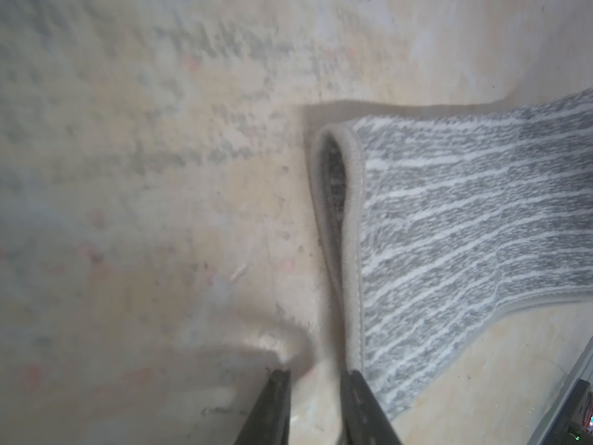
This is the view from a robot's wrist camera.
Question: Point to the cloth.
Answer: (x=484, y=231)

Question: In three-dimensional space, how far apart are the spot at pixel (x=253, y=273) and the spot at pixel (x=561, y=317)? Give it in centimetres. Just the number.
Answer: 38.1

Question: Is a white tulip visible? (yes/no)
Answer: no

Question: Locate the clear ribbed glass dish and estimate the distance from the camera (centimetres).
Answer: not found

